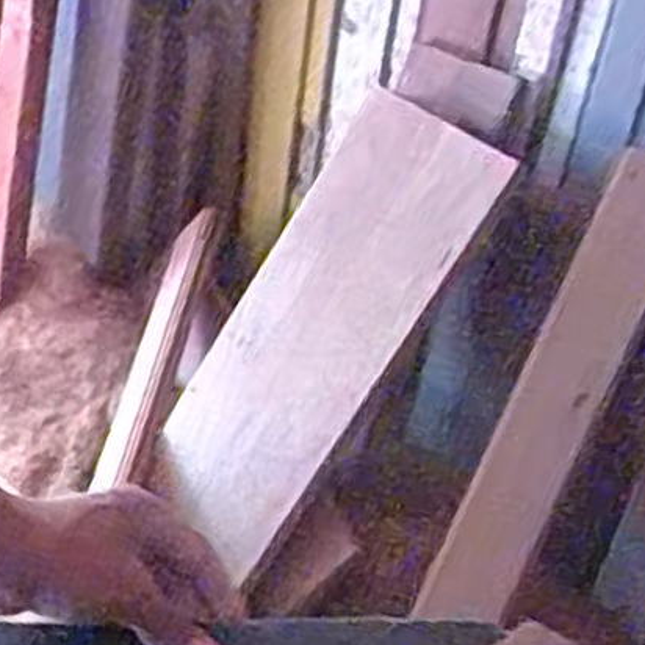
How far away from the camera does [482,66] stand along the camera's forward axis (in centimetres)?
123.2

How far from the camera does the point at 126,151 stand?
157.2cm

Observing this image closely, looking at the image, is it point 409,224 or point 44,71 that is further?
point 44,71

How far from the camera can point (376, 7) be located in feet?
4.310

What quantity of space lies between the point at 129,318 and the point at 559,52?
0.690 metres

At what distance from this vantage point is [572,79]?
1.181 metres

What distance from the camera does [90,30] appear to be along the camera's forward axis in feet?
5.042

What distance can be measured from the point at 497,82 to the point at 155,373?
0.610 meters

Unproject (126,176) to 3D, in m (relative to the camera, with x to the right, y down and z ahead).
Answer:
(-0.273, -0.202, 1.581)

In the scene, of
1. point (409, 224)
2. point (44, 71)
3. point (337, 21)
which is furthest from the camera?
point (44, 71)

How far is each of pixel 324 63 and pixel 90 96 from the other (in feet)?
1.113

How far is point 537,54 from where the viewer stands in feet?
3.898

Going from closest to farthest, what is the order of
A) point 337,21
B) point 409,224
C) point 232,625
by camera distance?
point 232,625, point 409,224, point 337,21

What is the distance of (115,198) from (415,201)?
21.22 inches

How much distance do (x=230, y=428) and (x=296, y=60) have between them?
1.581 feet

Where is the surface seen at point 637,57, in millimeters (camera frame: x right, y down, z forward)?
(294, -247, 1128)

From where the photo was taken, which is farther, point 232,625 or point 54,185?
point 54,185

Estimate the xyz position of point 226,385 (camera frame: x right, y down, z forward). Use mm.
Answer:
(-110, 72, 1293)

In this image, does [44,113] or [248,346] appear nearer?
[248,346]

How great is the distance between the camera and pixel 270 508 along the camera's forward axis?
1291 mm

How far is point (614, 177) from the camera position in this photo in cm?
118.1

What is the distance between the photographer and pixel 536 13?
1.178 metres

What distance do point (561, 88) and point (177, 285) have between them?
0.596m
